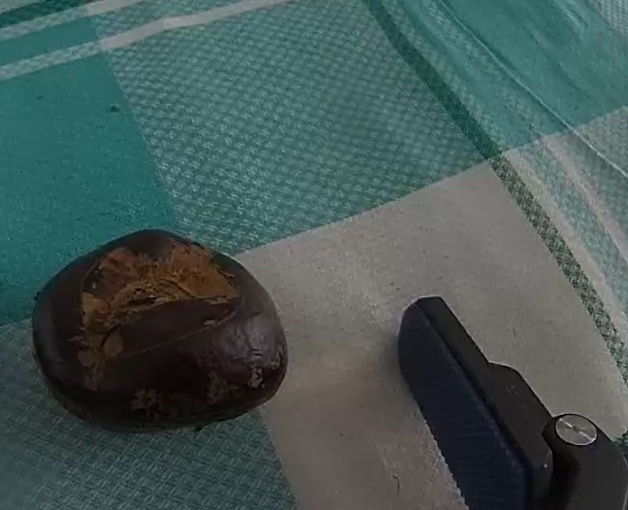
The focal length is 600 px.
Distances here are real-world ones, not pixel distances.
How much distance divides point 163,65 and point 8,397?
0.304 feet

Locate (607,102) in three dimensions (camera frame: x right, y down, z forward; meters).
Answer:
(0.096, -0.043, 0.171)

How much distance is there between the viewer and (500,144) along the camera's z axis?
15.3cm

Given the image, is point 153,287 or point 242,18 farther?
point 242,18

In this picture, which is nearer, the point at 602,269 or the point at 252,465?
the point at 252,465

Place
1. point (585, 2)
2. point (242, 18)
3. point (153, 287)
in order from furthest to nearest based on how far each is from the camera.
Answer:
1. point (585, 2)
2. point (242, 18)
3. point (153, 287)

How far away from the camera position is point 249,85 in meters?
0.15

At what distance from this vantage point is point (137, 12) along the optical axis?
157 millimetres

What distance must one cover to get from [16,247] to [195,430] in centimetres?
5.5

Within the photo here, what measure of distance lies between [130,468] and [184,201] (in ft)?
0.19

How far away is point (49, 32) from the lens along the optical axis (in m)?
0.15

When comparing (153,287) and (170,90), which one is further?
(170,90)

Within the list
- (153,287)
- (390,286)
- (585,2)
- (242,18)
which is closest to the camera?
(153,287)

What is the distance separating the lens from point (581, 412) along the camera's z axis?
0.12m

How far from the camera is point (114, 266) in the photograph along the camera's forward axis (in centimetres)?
9.8

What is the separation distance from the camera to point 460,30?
17.5 centimetres

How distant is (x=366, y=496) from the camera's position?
108 millimetres

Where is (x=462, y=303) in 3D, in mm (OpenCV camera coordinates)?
(33, 11, 130)

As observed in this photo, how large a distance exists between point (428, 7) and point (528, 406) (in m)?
0.13

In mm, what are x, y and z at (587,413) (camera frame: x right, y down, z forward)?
(62, 37, 121)

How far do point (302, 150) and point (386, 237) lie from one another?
0.03 metres

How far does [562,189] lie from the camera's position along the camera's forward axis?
0.15 metres

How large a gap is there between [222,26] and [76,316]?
100 millimetres
